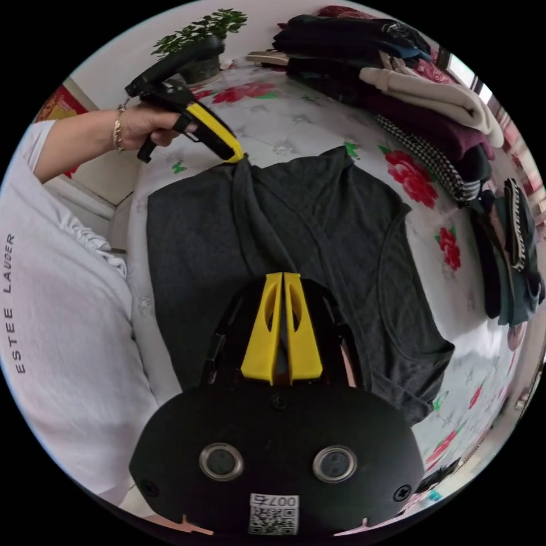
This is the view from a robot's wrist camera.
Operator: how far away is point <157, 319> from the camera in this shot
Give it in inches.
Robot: 6.6 in
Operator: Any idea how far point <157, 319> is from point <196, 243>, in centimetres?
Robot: 11.1 cm
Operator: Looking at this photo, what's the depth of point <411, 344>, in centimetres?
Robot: 15.8 cm
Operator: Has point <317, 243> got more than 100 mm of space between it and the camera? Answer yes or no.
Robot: yes
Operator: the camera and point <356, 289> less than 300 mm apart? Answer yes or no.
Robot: yes
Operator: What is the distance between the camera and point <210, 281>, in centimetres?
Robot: 18.1 cm
